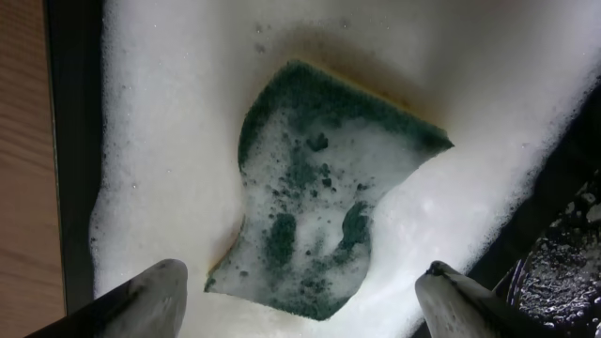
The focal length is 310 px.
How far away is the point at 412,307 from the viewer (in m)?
0.18

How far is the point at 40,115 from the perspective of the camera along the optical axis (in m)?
0.15

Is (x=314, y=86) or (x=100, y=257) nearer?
(x=314, y=86)

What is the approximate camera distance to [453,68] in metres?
0.12

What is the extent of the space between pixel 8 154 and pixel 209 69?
12.4 centimetres

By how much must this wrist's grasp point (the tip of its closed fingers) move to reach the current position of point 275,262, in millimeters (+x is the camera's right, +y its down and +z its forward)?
(-12, 10, 51)

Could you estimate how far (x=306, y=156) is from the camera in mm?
120

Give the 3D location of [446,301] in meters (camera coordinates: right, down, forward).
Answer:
(0.039, 0.036, 0.082)

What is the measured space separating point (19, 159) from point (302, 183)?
15.1 cm

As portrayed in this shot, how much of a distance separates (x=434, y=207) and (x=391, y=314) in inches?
2.97

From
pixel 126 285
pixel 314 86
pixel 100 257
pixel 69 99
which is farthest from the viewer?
pixel 100 257

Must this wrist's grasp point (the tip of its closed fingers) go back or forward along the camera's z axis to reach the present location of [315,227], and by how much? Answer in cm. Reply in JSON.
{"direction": "forward", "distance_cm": 4.0}

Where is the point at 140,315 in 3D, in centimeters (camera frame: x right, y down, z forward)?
(-4.0, 3.6, 7.5)

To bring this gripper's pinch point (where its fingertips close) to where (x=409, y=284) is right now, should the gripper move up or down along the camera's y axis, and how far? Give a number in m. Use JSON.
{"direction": "down", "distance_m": 0.029}

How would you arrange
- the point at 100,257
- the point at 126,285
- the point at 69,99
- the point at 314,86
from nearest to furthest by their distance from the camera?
the point at 126,285
the point at 314,86
the point at 69,99
the point at 100,257

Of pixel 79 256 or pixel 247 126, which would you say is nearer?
pixel 247 126

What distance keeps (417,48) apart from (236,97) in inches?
2.89

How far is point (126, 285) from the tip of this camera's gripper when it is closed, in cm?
4.7

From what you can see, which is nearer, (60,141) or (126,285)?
(126,285)

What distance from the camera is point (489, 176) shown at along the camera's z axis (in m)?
0.14

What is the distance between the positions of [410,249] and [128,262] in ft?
0.52

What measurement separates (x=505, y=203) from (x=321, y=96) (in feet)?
0.35

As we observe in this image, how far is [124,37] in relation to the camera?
0.12 m

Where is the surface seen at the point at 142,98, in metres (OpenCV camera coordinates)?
(-0.068, -0.031, 0.129)

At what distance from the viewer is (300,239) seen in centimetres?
13.8

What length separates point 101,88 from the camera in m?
0.13

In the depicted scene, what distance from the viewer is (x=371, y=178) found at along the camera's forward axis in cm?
12.3
